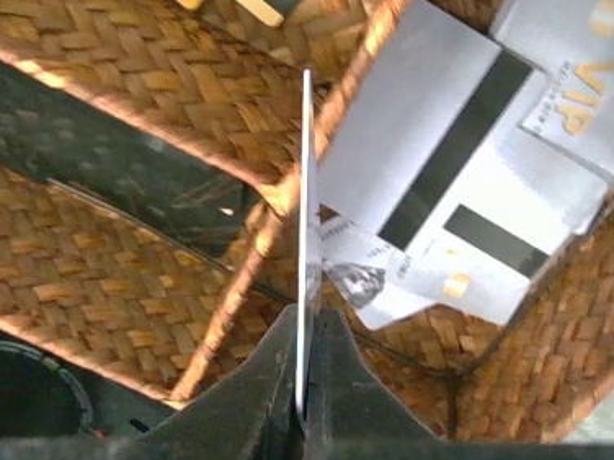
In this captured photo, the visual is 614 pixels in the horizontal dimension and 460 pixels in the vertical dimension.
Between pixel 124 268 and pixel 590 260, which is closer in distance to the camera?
pixel 590 260

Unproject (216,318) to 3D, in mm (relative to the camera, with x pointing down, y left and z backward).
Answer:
(27, 27, -215)

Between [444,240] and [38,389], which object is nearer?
[444,240]

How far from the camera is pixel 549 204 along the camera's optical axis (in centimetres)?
25.2

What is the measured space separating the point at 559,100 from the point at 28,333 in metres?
0.192

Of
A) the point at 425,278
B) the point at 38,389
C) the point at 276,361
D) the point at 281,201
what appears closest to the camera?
the point at 276,361

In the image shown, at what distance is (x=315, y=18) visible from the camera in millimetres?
239

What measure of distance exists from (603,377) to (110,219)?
7.72 inches

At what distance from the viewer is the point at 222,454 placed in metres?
0.073

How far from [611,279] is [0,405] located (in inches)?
9.78

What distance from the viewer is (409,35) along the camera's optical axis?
231mm

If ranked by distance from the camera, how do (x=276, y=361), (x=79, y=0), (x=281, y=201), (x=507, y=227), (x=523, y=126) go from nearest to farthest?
(x=276, y=361) → (x=281, y=201) → (x=79, y=0) → (x=523, y=126) → (x=507, y=227)

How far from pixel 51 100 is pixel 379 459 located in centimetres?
26.4

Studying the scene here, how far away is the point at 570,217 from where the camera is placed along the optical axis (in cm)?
25.3

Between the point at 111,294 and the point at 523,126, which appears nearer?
the point at 523,126

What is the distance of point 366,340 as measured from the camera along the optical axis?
30.5cm

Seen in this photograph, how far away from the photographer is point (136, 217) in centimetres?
29.5

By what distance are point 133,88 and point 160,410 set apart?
199mm

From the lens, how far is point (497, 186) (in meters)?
0.253

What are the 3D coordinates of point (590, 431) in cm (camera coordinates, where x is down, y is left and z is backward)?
(9.3, -13.1, -32.0)

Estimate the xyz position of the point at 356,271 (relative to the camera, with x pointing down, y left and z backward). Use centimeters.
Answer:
(1.7, -2.0, -28.8)

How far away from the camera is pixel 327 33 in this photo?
0.790ft

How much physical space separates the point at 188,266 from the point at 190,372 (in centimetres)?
7.3
